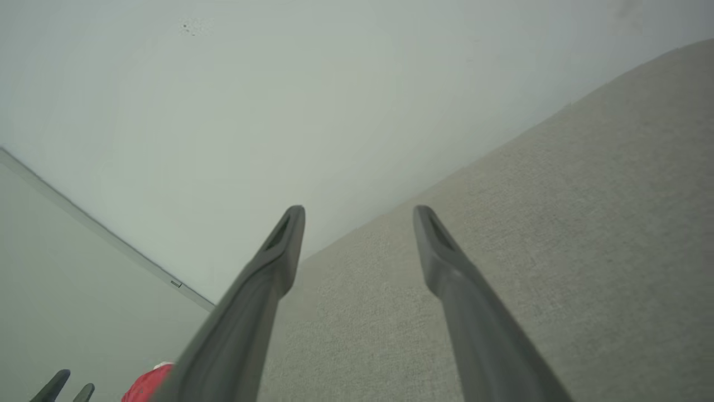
Where along the depth axis is the garment at 146,383, counting from the camera? -> Depth: 48.5 centimeters.
The spot at 360,151 vs the spot at 104,334: is the first one nearer the camera? Reply YES or NO. -> YES.
Which is the closer of the two, the spot at 403,362 or the spot at 371,87? -> The spot at 403,362 is in front.
Give me the depth of the spot at 228,66. -> I'd say 57.9 centimeters.
Estimate the real-world distance between the garment at 146,383 and the spot at 104,334. -> I'd say 42.6 centimeters.
please estimate depth for the spot at 268,64 -> Somewhere near 56.6 centimeters.
Distance, the spot at 360,151 to the spot at 228,66? -> It's about 33.7 centimeters.
What's the depth of the spot at 135,31 in this frame? -> About 56.8 centimeters from the camera.
